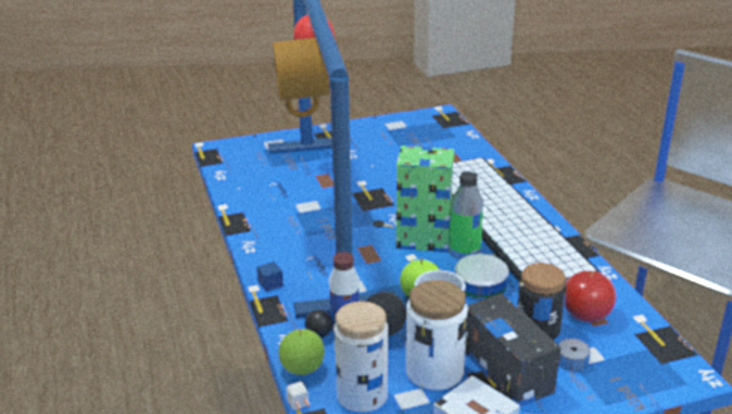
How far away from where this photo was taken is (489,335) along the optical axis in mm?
1225

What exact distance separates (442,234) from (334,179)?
0.306 metres

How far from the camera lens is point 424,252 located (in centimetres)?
153.3

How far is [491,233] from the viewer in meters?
1.551

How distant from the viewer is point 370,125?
196.0 cm

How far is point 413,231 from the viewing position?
1.519 m

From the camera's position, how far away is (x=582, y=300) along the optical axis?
4.344 feet

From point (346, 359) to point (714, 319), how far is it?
6.434ft

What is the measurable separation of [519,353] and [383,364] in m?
0.179

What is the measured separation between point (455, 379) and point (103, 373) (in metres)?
1.637

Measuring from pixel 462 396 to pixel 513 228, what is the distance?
17.79 inches

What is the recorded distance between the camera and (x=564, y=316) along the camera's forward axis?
137.7 cm

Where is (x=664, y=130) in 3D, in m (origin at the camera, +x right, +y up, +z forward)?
(0.832, 0.214, 2.505)

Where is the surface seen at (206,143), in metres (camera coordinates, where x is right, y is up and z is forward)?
(-0.335, 0.133, 1.895)

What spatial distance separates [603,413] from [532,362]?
0.404 feet

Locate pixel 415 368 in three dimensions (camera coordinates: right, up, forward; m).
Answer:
(0.068, -0.221, 1.228)

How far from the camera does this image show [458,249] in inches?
59.10

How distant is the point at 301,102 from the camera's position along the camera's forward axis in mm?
1807
